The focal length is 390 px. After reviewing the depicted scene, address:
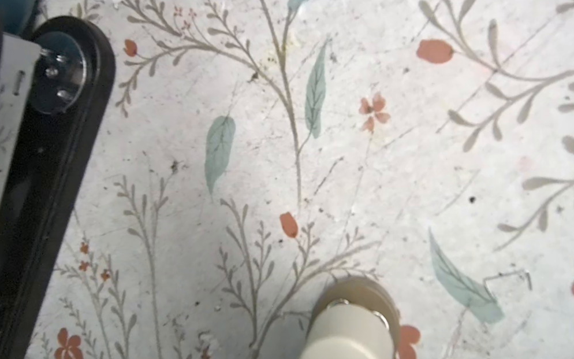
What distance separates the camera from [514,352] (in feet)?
0.382

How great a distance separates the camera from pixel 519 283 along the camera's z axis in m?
0.116

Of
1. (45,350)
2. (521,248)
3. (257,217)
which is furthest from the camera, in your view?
(45,350)

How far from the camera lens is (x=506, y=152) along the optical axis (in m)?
0.116

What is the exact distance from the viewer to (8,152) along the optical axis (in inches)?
5.25

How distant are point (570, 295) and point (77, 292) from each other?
17.0 cm

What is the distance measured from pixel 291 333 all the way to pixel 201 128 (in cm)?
7.4

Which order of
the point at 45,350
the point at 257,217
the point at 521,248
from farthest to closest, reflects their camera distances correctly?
the point at 45,350
the point at 257,217
the point at 521,248

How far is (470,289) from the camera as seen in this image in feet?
0.392

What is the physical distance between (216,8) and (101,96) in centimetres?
5.3

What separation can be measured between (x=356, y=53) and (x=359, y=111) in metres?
0.018

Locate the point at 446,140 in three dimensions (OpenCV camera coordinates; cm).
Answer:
(5.0, -1.2, 12.1)

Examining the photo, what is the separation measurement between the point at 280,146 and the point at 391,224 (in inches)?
1.75

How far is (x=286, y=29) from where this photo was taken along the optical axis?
13.3 cm

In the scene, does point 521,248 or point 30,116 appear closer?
point 521,248

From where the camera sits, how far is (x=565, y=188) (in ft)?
0.369

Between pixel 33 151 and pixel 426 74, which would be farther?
pixel 33 151

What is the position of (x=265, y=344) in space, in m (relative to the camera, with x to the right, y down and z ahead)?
(-0.007, 0.053, 0.136)

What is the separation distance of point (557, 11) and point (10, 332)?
0.216 metres

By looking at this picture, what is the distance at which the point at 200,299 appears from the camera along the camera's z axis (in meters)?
0.142

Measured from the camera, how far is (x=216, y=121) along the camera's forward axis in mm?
140

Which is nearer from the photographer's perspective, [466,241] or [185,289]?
[466,241]

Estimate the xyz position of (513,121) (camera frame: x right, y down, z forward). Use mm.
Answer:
(69, -17, 116)
